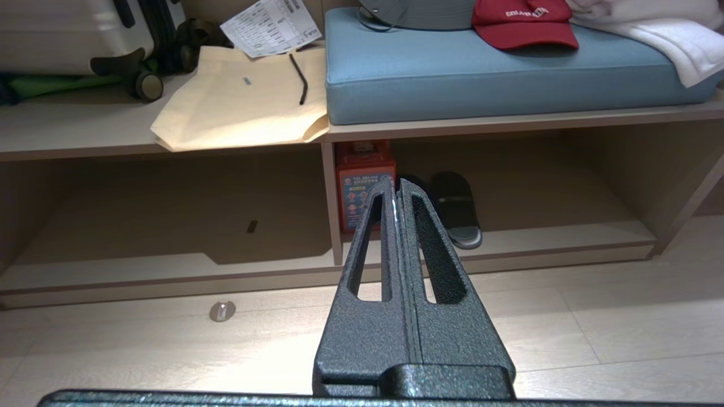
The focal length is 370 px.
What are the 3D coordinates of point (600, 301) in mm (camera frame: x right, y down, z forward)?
(563, 222, 863)

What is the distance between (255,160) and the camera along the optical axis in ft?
3.85

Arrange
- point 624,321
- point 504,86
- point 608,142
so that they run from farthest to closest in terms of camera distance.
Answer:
point 608,142, point 624,321, point 504,86

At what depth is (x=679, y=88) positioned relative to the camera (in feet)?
2.19

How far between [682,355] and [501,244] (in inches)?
16.54

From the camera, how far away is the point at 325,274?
886mm

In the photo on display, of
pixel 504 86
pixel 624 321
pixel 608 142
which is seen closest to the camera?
pixel 504 86

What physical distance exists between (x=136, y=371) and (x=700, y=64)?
1226 millimetres

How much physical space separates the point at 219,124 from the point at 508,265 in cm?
73.7

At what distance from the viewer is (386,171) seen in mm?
828

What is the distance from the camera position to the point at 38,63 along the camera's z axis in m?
0.69

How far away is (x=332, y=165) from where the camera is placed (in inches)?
27.19

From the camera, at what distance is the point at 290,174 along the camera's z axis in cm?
111.9

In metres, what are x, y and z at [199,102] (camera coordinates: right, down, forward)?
(-0.320, -0.206, 0.718)

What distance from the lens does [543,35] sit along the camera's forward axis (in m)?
0.64

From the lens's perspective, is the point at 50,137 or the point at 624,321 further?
the point at 624,321

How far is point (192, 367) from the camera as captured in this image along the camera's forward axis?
0.77 meters

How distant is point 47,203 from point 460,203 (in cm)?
113.2

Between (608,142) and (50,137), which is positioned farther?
(608,142)

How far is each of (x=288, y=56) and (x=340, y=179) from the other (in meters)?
0.34

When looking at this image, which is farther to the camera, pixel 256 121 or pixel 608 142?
pixel 608 142

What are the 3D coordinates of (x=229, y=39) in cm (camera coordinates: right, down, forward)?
(-33.5, -42.3, 91.8)

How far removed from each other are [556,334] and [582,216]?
0.34m
